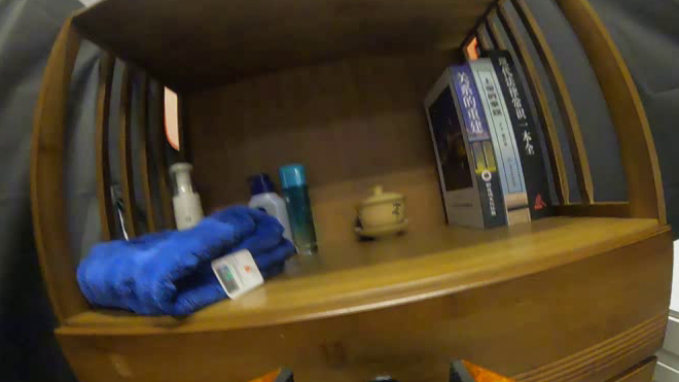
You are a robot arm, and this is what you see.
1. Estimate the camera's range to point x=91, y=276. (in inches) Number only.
9.2
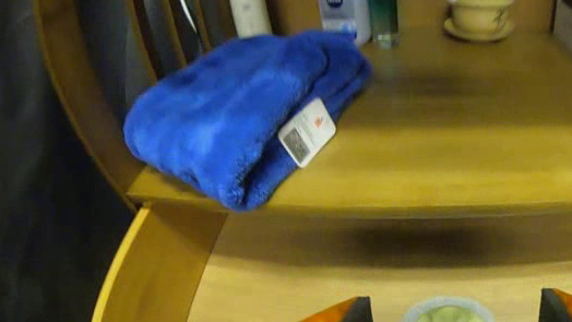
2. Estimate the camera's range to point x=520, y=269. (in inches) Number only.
10.2
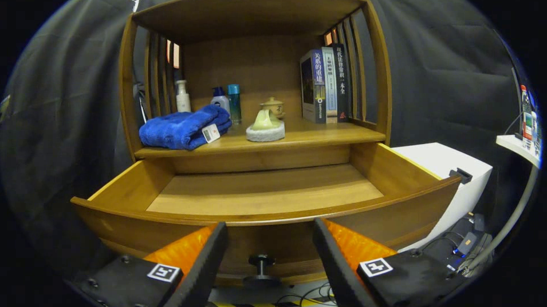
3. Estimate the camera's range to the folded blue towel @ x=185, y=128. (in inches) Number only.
12.6
